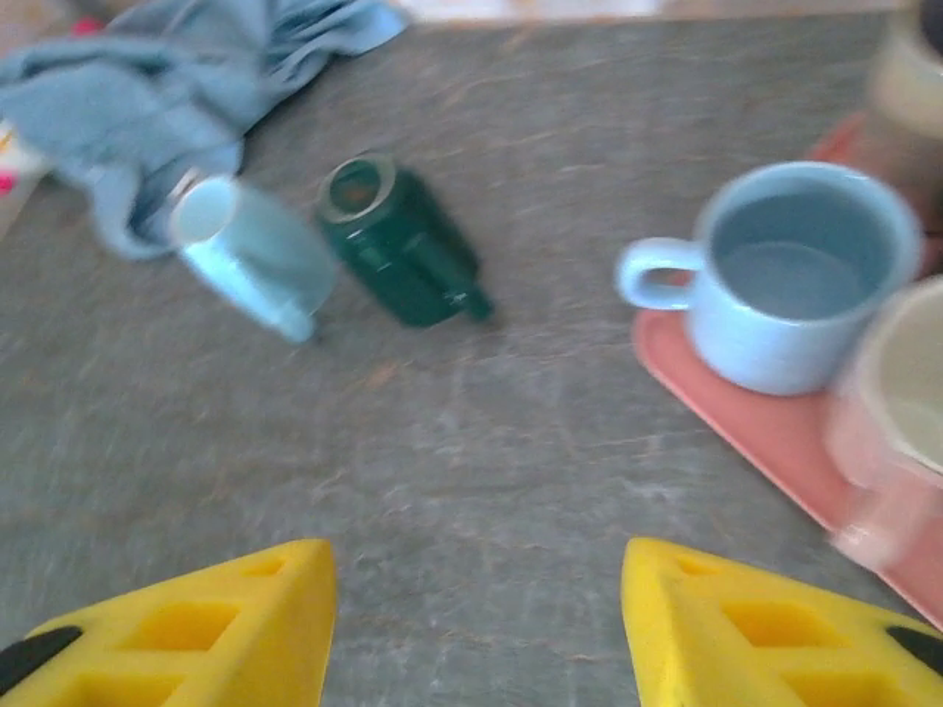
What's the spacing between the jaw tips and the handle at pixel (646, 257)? 0.244m
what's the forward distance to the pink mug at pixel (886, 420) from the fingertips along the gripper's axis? 0.108m
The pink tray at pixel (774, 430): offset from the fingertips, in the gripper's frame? Right by 0.165m, down by 0.108m, forward by 0.199m
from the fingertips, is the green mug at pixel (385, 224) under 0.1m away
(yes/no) No
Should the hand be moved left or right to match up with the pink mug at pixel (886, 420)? Right
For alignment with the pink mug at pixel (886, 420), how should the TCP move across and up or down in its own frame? Right by 0.149m, down by 0.043m
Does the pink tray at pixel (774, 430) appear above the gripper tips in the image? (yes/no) Yes
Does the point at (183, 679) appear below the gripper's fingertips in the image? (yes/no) Yes
